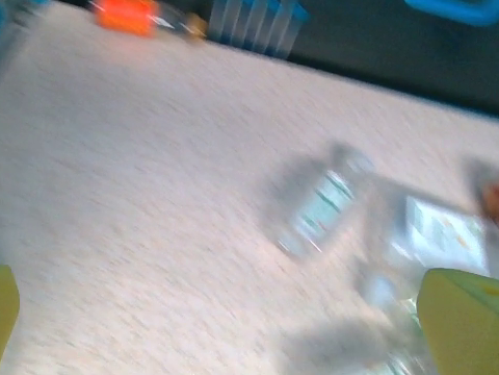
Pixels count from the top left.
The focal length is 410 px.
| the bottle near (322, 209) width (real) | 1.6 in |
